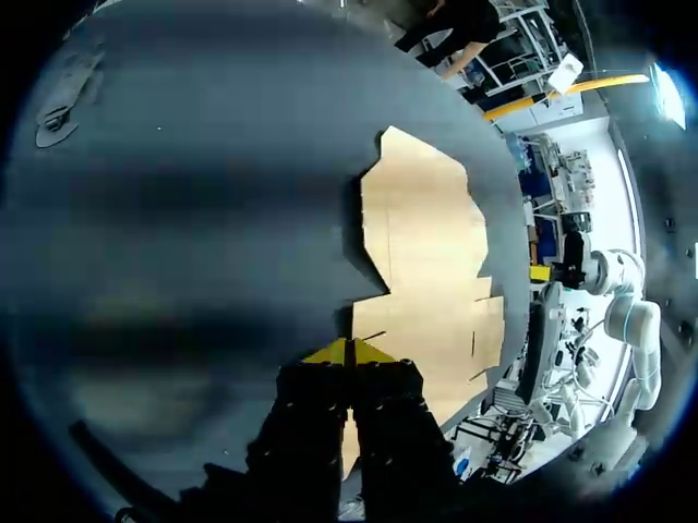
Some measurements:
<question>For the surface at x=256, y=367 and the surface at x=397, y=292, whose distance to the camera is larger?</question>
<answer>surface at x=397, y=292</answer>
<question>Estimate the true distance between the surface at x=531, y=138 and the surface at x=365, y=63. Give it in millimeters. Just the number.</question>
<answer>4718</answer>
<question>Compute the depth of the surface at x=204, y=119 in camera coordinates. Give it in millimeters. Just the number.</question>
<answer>125</answer>
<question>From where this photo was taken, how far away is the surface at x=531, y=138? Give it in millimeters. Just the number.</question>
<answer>2896</answer>
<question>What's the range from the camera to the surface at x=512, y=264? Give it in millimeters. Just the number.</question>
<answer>448</answer>
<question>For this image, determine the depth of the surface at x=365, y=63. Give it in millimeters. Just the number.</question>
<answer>226</answer>
